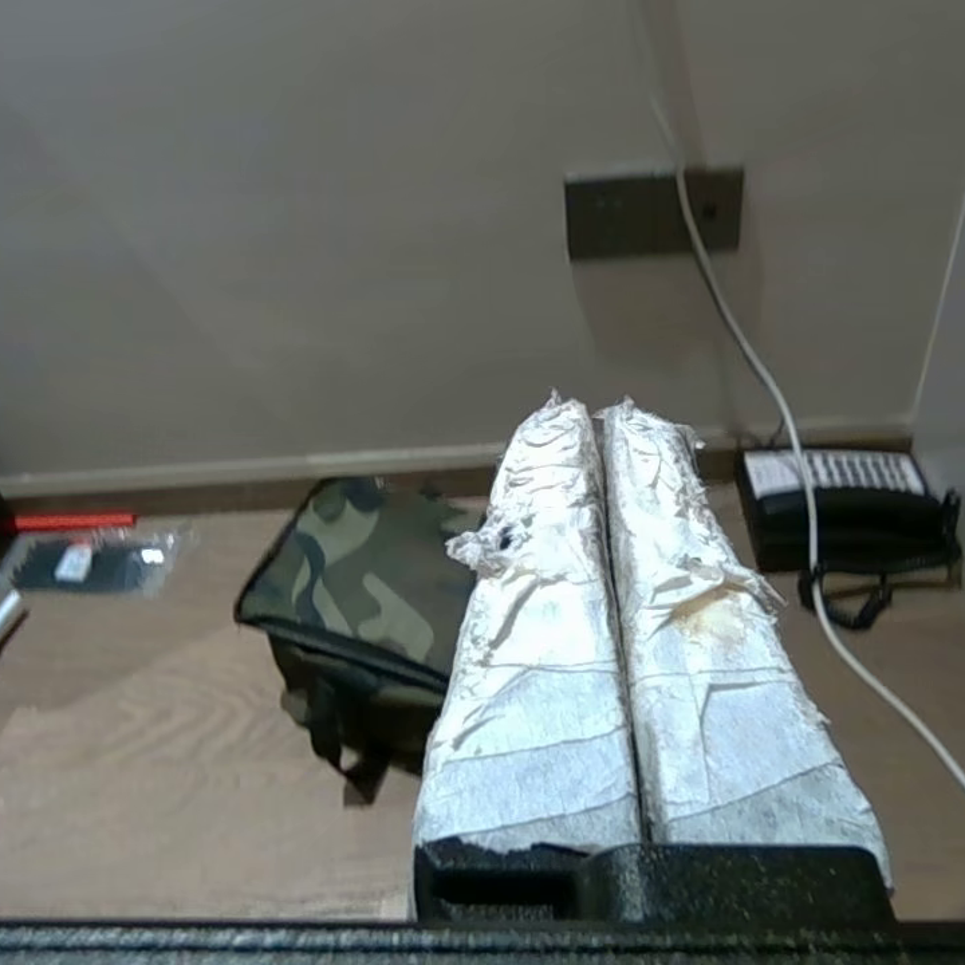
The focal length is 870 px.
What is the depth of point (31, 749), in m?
0.888
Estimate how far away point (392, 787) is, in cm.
81.7
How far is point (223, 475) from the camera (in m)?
1.093
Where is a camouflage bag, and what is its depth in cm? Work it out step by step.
Position in the image: (354, 594)
Opposite edges: (311, 746), (388, 489)
Size in pixels = √((388 − 311)² + (746 − 489)²) = 268 px
True size ≈ 26.1 cm
Depth = focal length × true size ÷ size in pixels = 870 × 26.1 ÷ 268 = 84.7 cm
